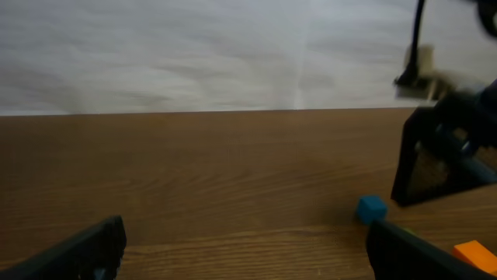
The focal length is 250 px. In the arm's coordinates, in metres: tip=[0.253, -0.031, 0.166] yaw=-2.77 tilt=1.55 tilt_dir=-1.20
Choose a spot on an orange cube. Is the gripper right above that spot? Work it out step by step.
Orange cube: at (470, 251)
Where the gripper would land: below the picture
Offset right in the picture ≈ 0.200 m
Offset up in the picture ≈ 0.092 m
Picture right, in the arm's axes = (cos(yaw), sin(yaw)) = (cos(-2.77), sin(-2.77)) = (-0.932, -0.363)
Picture up, in the arm's axes = (-sin(yaw), cos(yaw)) = (0.363, -0.932)
Move = offset right × picture right + offset up × picture up = 0.200 × (-0.932, -0.363) + 0.092 × (0.363, -0.932) = (-0.153, -0.158) m
New position = tip + move = (0.253, -0.031) + (-0.153, -0.158) = (0.100, -0.189) m
Length of the move = √((-0.153)² + (-0.158)²) = 0.220 m
Lined up (within 0.02 m)? 0.220 ≥ 0.02, so no
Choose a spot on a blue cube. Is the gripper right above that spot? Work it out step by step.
Blue cube: at (371, 210)
Where the gripper would land: below the picture
Offset right in the picture ≈ 0.167 m
Offset up in the picture ≈ 0.191 m
Picture right, in the arm's axes = (cos(yaw), sin(yaw)) = (cos(-2.77), sin(-2.77)) = (-0.932, -0.363)
Picture up, in the arm's axes = (-sin(yaw), cos(yaw)) = (0.363, -0.932)
Move = offset right × picture right + offset up × picture up = 0.167 × (-0.932, -0.363) + 0.191 × (0.363, -0.932) = (-0.086, -0.239) m
New position = tip + move = (0.253, -0.031) + (-0.086, -0.239) = (0.167, -0.270) m
Length of the move = √((-0.086)² + (-0.239)²) = 0.254 m
Lined up (within 0.02 m)? 0.254 ≥ 0.02, so no
